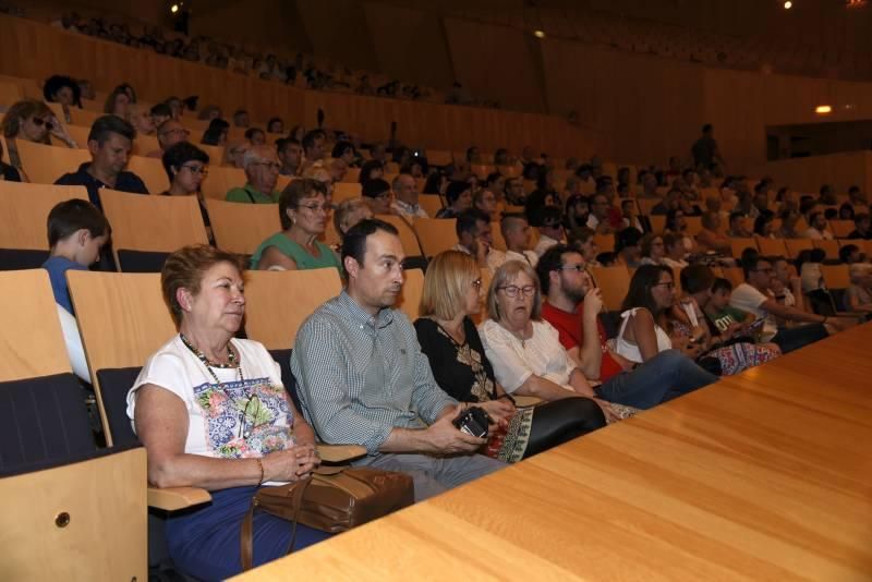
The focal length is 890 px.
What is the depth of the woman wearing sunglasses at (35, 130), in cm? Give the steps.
Edge pixels: (11, 162), (73, 140)
Real size ≈ 27.3 cm
Size in pixels = √((73 − 11)² + (162 − 140)²) = 66 px
Distance = focal length × real size / size in pixels = 890 × 27.3 / 66 = 368.1 cm
